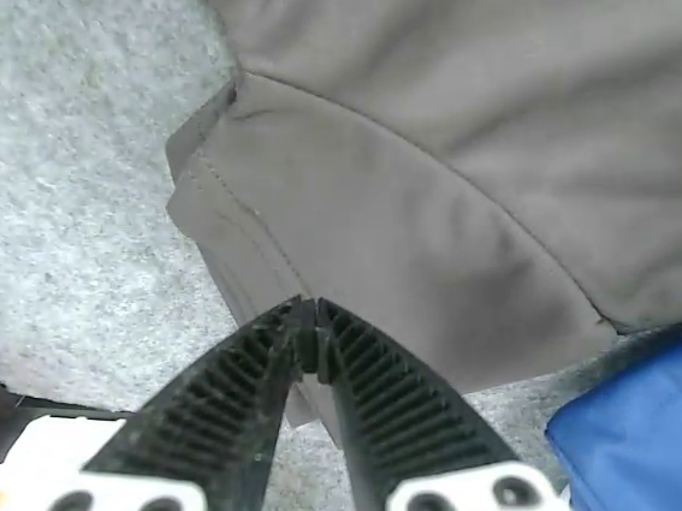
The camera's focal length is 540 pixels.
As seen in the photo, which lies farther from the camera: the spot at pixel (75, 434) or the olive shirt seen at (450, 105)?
The spot at pixel (75, 434) is the farther one.
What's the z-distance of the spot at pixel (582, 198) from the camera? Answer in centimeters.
Roughly 15.7 cm from the viewpoint.
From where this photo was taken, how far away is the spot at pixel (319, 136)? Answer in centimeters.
About 15.5 cm from the camera.
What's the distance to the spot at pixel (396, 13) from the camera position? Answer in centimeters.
Approximately 13.8 cm.
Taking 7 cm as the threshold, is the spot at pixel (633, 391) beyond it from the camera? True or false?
True.
